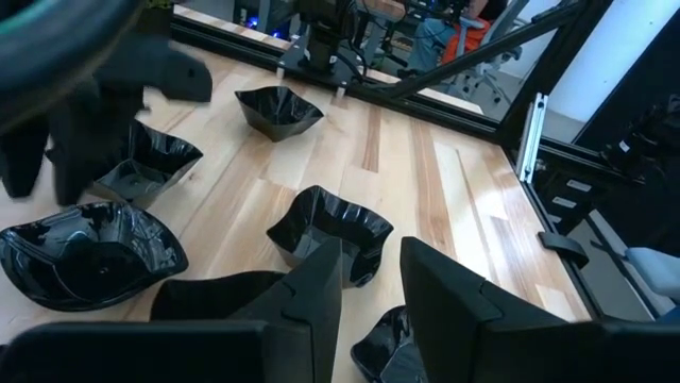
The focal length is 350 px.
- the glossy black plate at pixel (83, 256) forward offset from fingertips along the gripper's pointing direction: 10cm
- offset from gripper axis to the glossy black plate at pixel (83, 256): 18cm to the left and 6cm down
